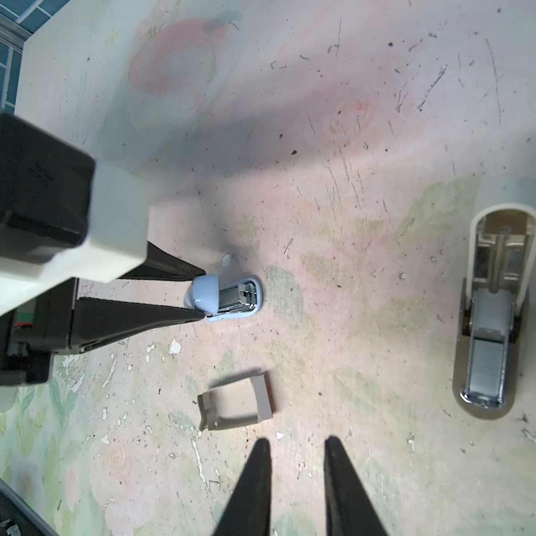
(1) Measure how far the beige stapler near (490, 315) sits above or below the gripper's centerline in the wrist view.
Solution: 0.8cm up.
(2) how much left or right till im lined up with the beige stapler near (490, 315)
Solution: 9.7cm right.
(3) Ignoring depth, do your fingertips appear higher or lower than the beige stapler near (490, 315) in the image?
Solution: Lower.
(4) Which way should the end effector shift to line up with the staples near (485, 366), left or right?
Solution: Right.
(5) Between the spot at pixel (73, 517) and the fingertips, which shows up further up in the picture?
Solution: The fingertips.
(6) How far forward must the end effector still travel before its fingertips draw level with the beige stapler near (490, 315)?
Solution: Roughly 6.1cm.
